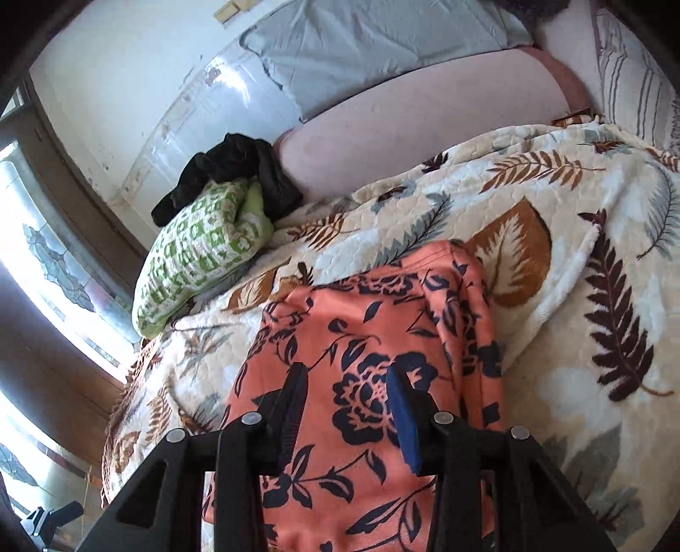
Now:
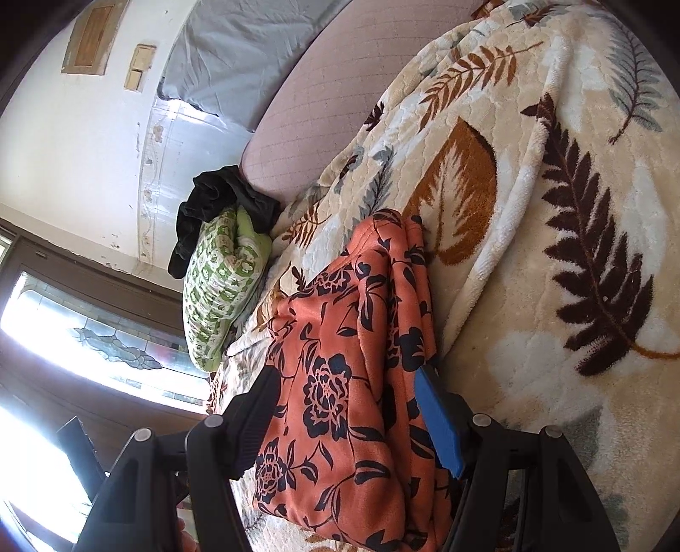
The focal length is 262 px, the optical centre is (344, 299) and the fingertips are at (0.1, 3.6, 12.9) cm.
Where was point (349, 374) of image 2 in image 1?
[431, 374]
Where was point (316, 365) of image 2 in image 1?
[369, 362]
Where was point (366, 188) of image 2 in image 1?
[417, 218]
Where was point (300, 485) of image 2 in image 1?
[320, 503]
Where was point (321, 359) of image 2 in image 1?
[379, 356]
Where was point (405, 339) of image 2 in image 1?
[486, 350]
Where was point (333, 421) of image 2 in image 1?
[390, 427]
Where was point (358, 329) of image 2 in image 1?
[441, 332]
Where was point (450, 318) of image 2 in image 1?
[510, 348]
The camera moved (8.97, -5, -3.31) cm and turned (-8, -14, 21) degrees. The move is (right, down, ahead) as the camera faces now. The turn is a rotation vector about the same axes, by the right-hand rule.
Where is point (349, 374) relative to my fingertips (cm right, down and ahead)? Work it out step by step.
Same point in image 1: (431, 374)
Lens distortion: small
Corrected for the turn = (431, 374) rotated by (8, 14, -21) degrees = (524, 291)
Disparity in x = 524 − 349 = 175 px
Pixels from centre = 524 − 344 = 180 px
Depth = (focal length × move right − pixels from centre × move ahead) / disparity = (262 × 8.97 − 180 × (-3.31)) / 175 = (2350.14 − (-595.8)) / 175 = 2945.94 / 175 = 16.8 cm
Right of the camera ≈ 0.3 cm
Down from the camera ≈ 5.0 cm
Offset = (right, down, depth) − fingertips = (0.3, 5.0, 16.8) − (0.1, 3.6, 12.9) = (0.2, 1.4, 3.9) cm
Between the fingers? no
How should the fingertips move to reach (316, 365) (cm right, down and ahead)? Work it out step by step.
Same point in image 1: (369, 362)
Lens distortion: small
Corrected for the turn = (369, 362) rotated by (8, 14, -21) degrees = (450, 302)
Disparity in x = 450 − 316 = 134 px
Pixels from centre = 450 − 344 = 106 px
Depth = (focal length × move right − pixels from centre × move ahead) / disparity = (262 × 8.97 − 106 × (-3.31)) / 134 = (2350.14 − (-350.86)) / 134 = 2701 / 134 = 20.2 cm
Right of the camera = (x − centre x) × depth / focal length = (316 − 344) × 20.2 / 262 = -2.2 cm
Down from the camera = (y − centre y) × depth / focal length = (365 − 299) × 20.2 / 262 = 5.1 cm
Offset = (right, down, depth) − fingertips = (-2.2, 5.1, 20.2) − (0.1, 3.6, 12.9) = (-2.3, 1.5, 7.3) cm
Between the fingers? no
